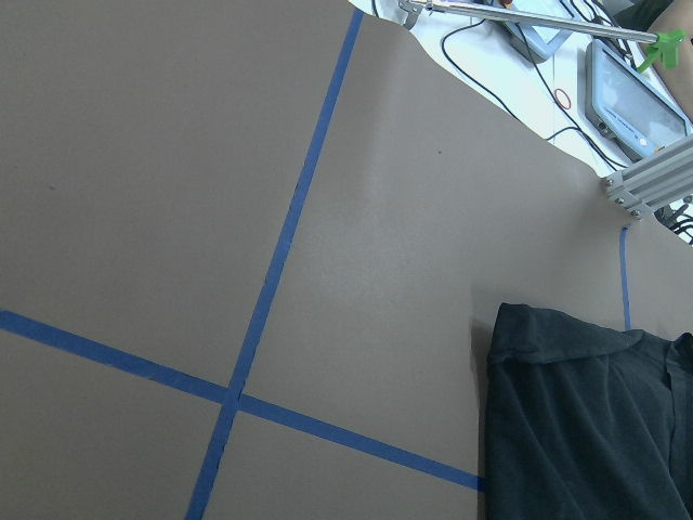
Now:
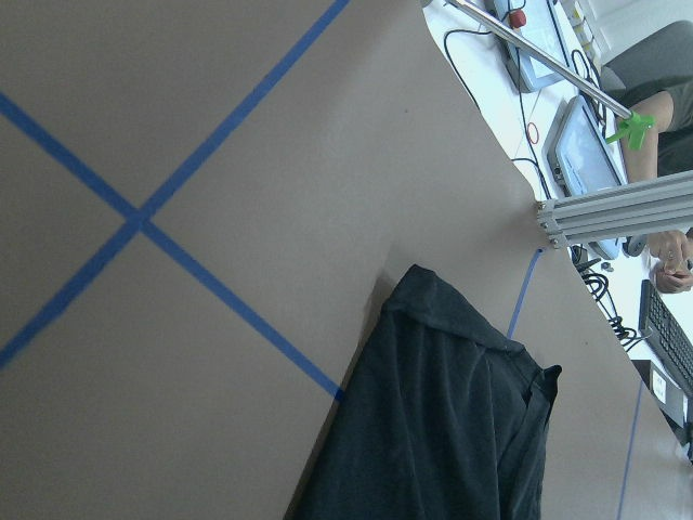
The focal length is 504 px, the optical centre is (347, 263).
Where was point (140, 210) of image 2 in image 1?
[230, 387]
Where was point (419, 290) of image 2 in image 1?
[519, 330]
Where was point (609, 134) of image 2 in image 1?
[639, 63]
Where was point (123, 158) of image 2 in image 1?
[198, 337]
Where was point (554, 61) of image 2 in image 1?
[557, 19]
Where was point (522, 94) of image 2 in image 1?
[538, 65]
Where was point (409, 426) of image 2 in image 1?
[565, 478]
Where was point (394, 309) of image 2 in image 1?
[501, 360]
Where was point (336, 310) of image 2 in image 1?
[447, 390]
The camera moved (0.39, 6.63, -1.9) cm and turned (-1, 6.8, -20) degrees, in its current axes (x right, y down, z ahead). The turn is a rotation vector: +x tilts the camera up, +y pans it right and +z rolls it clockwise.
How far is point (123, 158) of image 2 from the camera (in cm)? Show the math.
Same point in image 1: (198, 337)
Lens distortion: small
With the camera's turn undone = (198, 337) rotated by (1, -6.8, 20) degrees = (116, 263)
Disparity in y = 263 − 158 = 105 px
Pixels from centre = 263 − 263 = 0 px
Depth = (focal length × move down − pixels from centre × move ahead) / disparity = (504 × 6.63 − 0 × (-1.9)) / 105 = (3341.52 − 0) / 105 = 3341.52 / 105 = 31.8 cm
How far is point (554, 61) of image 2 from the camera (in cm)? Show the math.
Same point in image 1: (557, 19)
Lens distortion: small
With the camera's turn undone = (557, 19) rotated by (1, -6.8, 20) degrees = (560, 94)
Disparity in y = 94 − 61 = 33 px
Pixels from centre = 94 − 263 = -169 px
Depth = (focal length × move down − pixels from centre × move ahead) / disparity = (504 × 6.63 − (-169) × (-1.9)) / 33 = (3341.52 − 321.1) / 33 = 3020.42 / 33 = 91.5 cm
